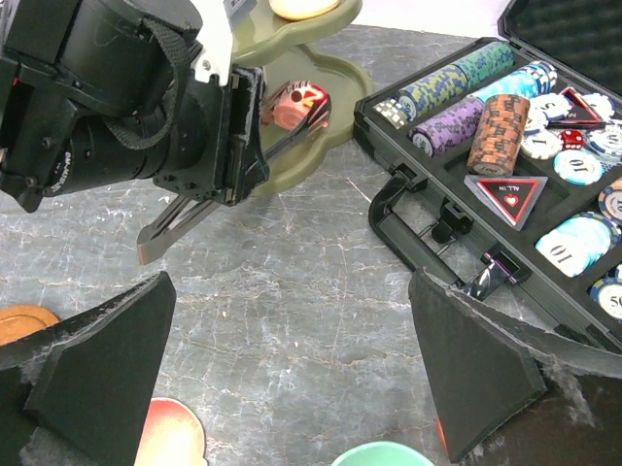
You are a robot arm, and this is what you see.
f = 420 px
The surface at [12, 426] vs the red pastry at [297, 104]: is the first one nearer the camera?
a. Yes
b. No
a. Yes
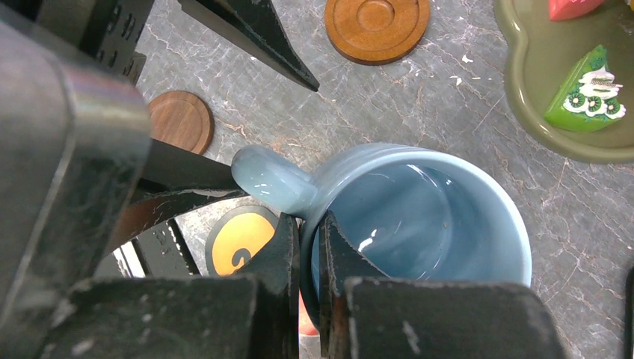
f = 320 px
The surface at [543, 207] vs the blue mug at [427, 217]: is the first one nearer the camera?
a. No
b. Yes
a. No
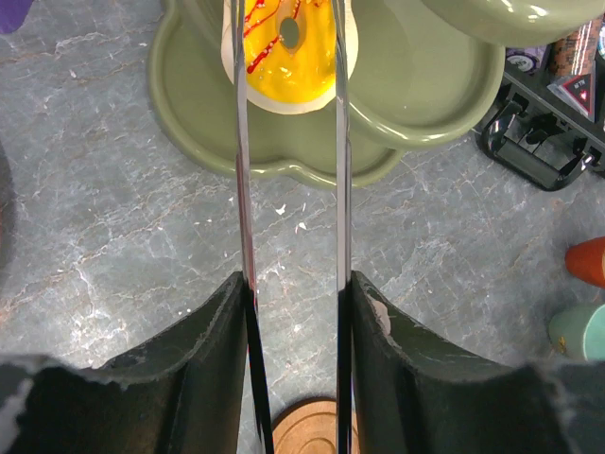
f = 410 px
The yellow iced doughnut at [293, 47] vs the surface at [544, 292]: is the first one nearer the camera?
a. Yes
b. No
a. Yes
